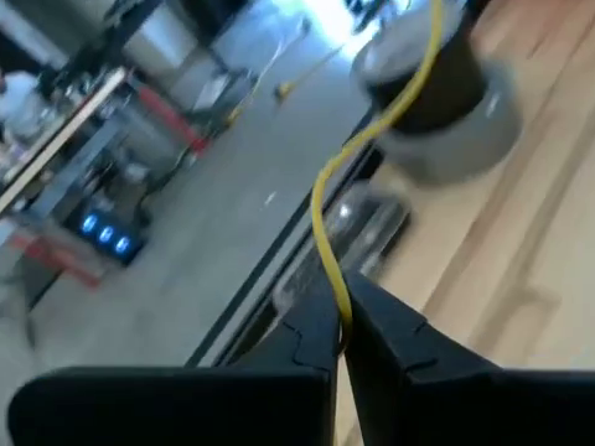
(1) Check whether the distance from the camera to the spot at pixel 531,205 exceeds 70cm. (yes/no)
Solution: No
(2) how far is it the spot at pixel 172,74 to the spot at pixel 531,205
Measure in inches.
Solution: 149.8in
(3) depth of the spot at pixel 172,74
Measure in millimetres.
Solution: 3643mm
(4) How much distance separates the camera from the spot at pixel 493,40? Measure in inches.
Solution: 19.4in
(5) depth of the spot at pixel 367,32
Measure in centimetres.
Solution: 272.4cm
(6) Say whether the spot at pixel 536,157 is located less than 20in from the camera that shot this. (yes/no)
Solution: Yes
